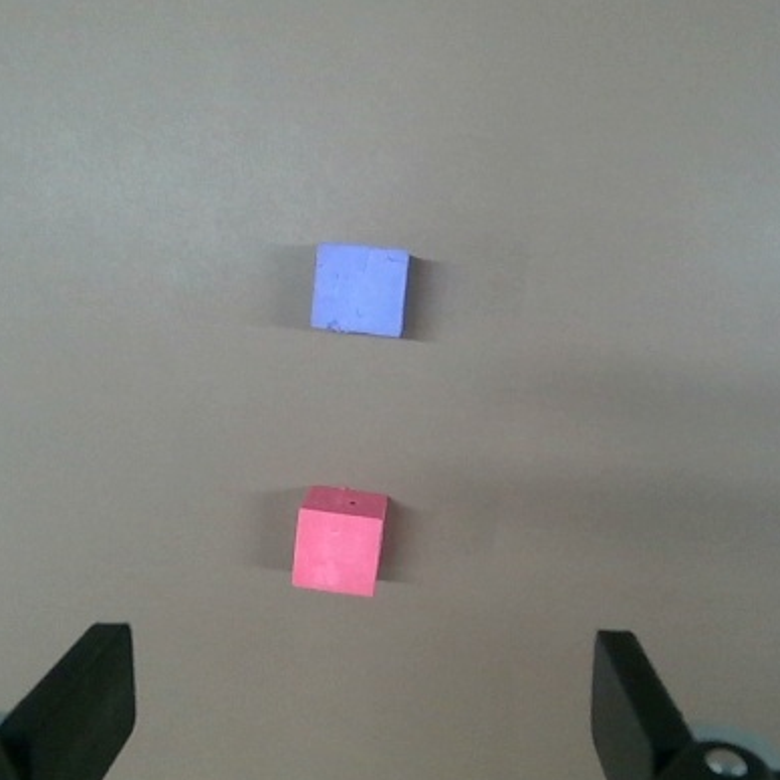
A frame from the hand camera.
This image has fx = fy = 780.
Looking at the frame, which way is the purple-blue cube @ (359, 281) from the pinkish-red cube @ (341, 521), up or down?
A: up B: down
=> A
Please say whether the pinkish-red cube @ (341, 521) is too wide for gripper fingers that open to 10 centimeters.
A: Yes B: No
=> B
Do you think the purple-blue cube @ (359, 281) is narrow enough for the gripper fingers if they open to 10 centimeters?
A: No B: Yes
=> B
